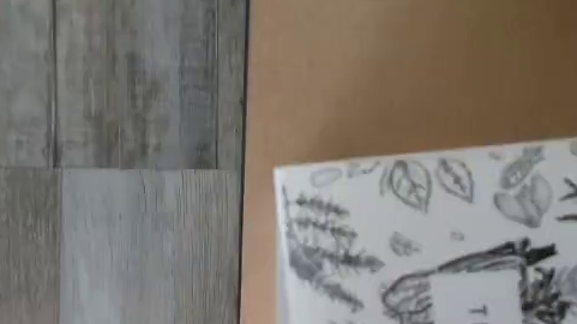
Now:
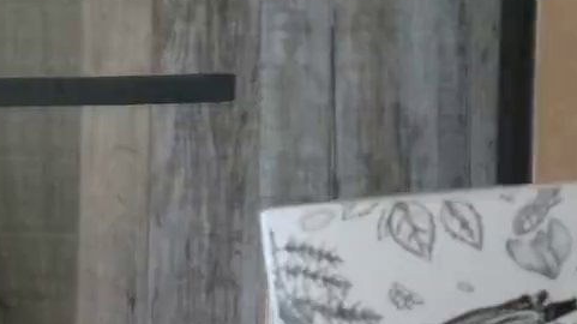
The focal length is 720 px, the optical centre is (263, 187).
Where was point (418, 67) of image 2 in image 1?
[156, 10]
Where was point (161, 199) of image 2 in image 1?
out of view
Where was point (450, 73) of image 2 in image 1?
[195, 18]
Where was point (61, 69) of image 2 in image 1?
out of view
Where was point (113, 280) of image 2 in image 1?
out of view
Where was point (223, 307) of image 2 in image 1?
out of view
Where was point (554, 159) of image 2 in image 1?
[269, 108]
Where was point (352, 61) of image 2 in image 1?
[77, 2]
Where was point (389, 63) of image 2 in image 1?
[122, 4]
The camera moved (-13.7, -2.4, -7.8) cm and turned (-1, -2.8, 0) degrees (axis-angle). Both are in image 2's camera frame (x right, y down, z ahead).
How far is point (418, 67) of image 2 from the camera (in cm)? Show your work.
Same point in image 1: (156, 10)
Lens distortion: small
Corrected for the turn = (156, 10) rotated by (1, 2.8, 0) degrees = (191, -2)
Disparity in x = 191 - 418 = -227 px
Pixels from centre = 191 - 263 = -72 px
Depth = (focal length * move right - pixels from centre * move ahead) / disparity = (720 * (-13.7) - (-72) * (-7.8)) / (-227) = (-9864 - 561.6) / (-227) = -10425.6 / (-227) = 45.9 cm
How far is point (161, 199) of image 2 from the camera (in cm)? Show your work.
Same point in image 1: out of view, so can't triangulate
Estimated depth: about 47.0 cm
